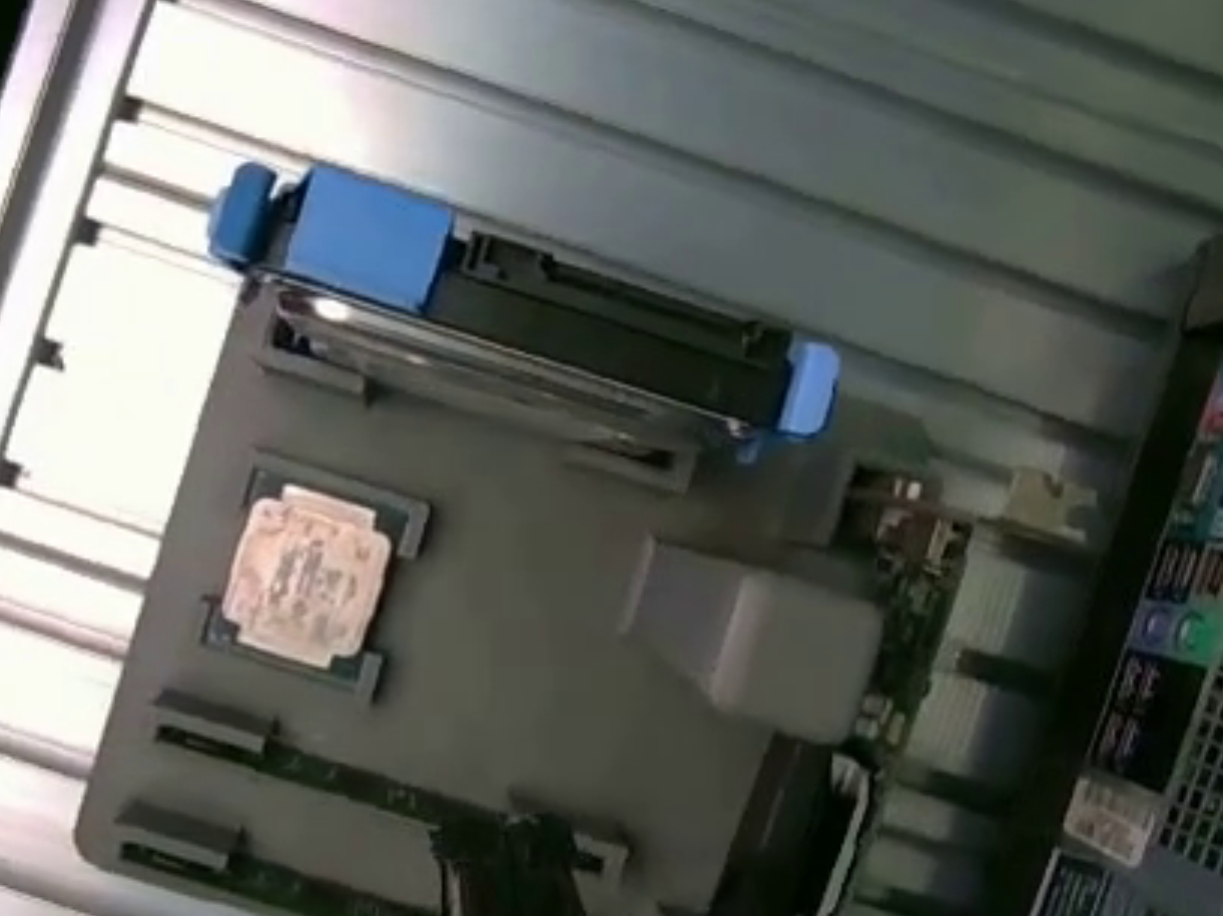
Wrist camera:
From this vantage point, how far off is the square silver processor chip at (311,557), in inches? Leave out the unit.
13.6

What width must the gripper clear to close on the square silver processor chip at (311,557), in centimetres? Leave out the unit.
4.4

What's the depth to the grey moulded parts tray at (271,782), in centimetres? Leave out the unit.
36.1

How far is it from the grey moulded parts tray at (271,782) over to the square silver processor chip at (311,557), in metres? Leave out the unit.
0.072

